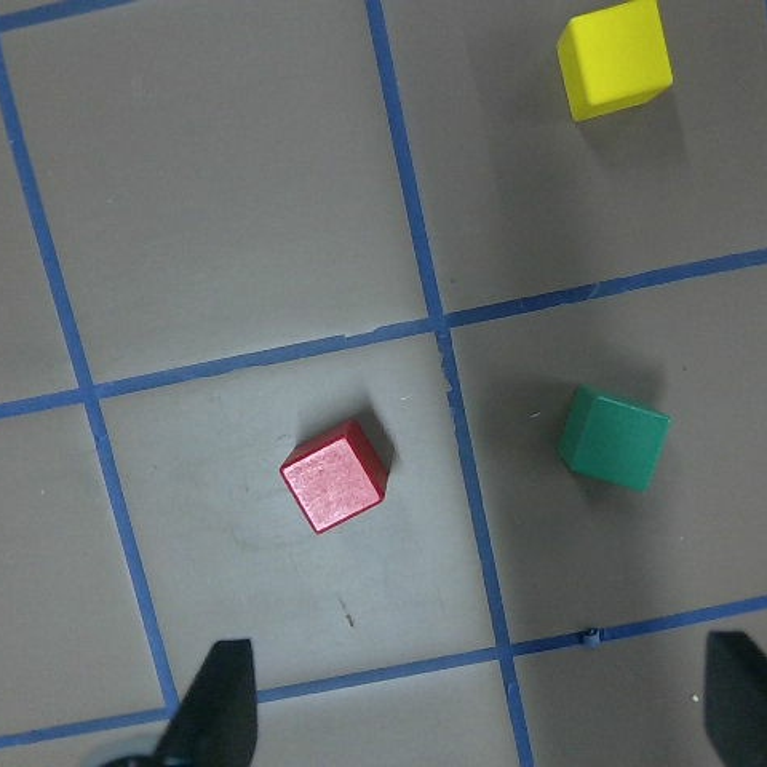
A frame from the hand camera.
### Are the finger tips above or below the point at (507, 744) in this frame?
above

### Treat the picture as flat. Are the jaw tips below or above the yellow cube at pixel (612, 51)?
below

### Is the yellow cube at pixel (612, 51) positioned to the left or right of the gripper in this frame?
right

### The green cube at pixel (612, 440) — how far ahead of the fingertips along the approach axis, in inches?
11.4 in

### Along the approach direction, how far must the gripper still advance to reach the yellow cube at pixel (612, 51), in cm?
28.2 cm

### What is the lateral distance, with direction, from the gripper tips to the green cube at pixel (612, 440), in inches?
right by 4.1 in

